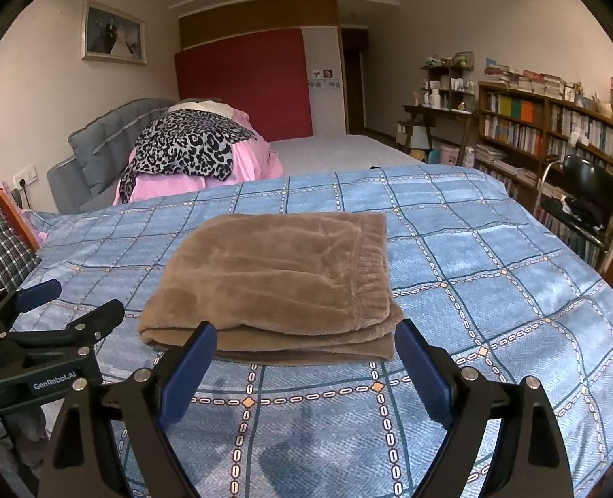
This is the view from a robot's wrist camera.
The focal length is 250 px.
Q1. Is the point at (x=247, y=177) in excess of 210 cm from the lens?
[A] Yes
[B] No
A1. [B]

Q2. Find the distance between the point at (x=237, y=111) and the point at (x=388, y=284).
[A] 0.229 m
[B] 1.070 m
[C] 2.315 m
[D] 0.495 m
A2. [C]

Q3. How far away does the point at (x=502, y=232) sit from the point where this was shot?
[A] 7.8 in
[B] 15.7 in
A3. [B]

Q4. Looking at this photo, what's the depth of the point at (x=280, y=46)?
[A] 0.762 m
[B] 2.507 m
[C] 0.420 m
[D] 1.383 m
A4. [B]

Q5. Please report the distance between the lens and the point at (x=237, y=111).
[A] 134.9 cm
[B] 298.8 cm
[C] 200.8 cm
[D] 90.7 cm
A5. [C]

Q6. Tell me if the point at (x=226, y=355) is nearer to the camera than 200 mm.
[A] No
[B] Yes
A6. [A]

